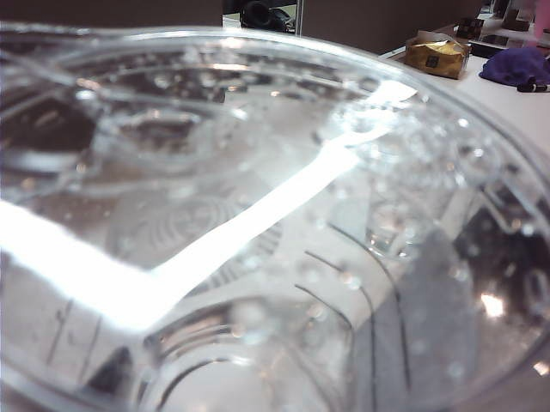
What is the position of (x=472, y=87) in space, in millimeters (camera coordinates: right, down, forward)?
(424, -268, 876)

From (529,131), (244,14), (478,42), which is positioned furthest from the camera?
(478,42)

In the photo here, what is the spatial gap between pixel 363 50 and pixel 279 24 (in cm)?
20.9

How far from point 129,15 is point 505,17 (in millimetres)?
1377

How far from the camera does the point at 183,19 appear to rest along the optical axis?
50.0 centimetres

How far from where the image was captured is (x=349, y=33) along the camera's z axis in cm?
83.0

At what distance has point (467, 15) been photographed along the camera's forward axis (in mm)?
1286

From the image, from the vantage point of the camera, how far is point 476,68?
998 mm

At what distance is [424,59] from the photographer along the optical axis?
93.6cm

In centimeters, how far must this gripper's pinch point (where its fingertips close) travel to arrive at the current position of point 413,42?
102.5

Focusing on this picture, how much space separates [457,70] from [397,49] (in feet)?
0.65

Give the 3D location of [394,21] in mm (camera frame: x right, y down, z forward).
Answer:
(269, -449, 946)

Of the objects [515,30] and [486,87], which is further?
[515,30]

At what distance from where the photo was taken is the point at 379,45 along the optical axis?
3.122 ft

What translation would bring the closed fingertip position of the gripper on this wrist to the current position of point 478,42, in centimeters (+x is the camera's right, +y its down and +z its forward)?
(57.3, -51.3, 103.4)

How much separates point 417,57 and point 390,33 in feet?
0.30

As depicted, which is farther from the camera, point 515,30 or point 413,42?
point 515,30

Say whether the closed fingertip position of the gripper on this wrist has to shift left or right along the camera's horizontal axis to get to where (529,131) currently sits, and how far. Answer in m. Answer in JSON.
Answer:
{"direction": "right", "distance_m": 0.437}

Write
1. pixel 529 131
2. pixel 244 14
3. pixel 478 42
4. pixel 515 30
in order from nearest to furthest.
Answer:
1. pixel 529 131
2. pixel 244 14
3. pixel 478 42
4. pixel 515 30

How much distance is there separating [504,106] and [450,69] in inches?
7.15

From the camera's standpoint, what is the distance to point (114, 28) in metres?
0.44

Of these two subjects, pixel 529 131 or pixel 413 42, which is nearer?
pixel 529 131

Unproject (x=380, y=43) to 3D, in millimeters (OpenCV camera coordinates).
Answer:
(238, -398, 951)

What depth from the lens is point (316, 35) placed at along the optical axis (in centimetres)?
75.3

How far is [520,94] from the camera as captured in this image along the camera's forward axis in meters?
0.84

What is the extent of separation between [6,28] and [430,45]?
0.85 m
